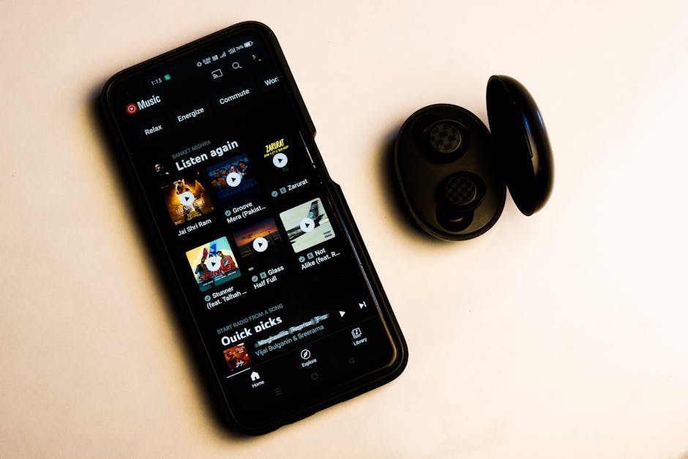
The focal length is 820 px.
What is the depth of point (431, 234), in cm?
35.1
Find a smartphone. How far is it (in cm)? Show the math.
Position in the image: (253, 227)
Edge pixels: (177, 48), (326, 405)
Size in pixels = √((326 - 177)² + (405 - 48)²) = 387 px
Physical size ≈ 16.4 cm
Distance = focal length × physical size / size in pixels = 820 × 16.4 / 387 = 34.7 cm
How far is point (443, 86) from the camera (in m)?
0.366
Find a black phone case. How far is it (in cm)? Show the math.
Position in the image: (337, 206)
Edge pixels: (173, 50), (346, 399)
Size in pixels = √((346 - 173)² + (399 - 50)²) = 390 px
Physical size ≈ 16.5 cm
Distance = focal length × physical size / size in pixels = 820 × 16.5 / 390 = 34.7 cm
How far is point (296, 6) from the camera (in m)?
0.365
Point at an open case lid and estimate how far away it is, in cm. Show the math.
Position in the image: (520, 143)
Edge pixels: (501, 75), (536, 210)
Size in pixels = √((536 - 501)² + (210 - 75)²) = 139 px
Physical size ≈ 5.7 cm
Distance = focal length × physical size / size in pixels = 820 × 5.7 / 139 = 33.6 cm
